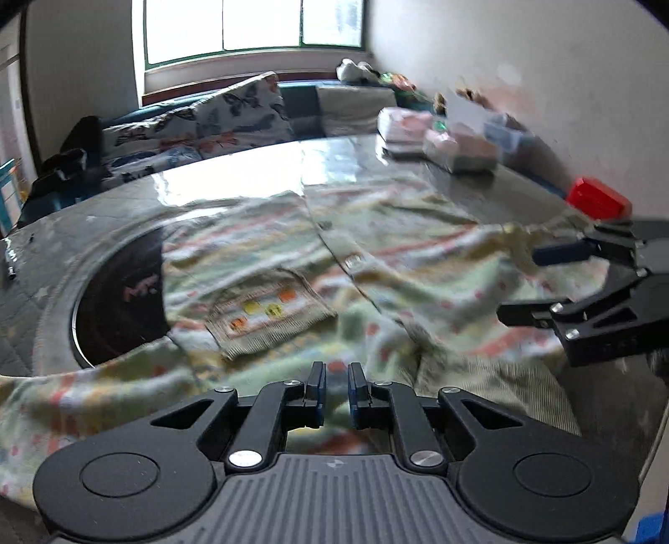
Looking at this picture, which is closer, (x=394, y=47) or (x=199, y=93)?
(x=199, y=93)

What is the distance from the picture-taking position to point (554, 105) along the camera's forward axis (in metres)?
1.231

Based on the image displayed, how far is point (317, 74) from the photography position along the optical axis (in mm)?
2139

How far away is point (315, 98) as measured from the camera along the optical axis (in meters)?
1.823

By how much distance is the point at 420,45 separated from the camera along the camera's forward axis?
1896 mm

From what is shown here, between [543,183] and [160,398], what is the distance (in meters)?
1.957

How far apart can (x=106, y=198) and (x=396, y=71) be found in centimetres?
277.5

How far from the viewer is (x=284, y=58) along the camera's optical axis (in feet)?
7.033

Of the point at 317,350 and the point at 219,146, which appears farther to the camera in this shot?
the point at 219,146

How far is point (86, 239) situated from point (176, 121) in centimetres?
157.3

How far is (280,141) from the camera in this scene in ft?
5.745

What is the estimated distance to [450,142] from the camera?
0.455 meters

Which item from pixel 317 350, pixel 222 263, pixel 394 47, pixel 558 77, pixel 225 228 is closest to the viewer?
pixel 317 350

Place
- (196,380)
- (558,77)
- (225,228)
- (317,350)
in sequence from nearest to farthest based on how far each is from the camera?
(196,380) < (317,350) < (225,228) < (558,77)

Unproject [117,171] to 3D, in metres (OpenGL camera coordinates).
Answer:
(-1.206, 0.670, -1.293)

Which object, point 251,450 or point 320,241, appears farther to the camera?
point 320,241

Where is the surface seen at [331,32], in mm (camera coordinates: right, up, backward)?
(-59, 2532, -2224)

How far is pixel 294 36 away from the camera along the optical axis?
6.976ft

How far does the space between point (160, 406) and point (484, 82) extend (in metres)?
2.362

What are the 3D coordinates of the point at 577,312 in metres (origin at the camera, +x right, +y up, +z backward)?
(0.134, -0.010, -0.136)

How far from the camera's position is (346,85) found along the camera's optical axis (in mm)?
1846

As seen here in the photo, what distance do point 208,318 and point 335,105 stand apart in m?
2.078

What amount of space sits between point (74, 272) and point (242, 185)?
0.257m
